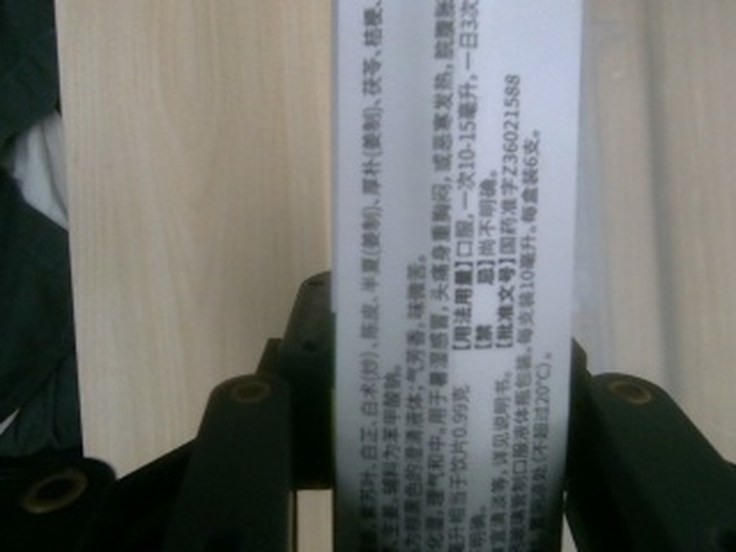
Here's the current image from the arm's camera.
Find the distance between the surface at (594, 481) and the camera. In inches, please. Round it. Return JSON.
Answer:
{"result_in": 3}
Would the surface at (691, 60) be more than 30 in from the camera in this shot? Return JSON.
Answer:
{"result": false}
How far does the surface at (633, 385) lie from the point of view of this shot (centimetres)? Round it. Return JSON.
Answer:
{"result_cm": 8}
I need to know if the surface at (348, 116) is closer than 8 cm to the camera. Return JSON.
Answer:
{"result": true}
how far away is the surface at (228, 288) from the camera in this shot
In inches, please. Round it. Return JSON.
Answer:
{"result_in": 10}
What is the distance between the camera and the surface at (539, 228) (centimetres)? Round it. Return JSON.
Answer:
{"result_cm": 6}
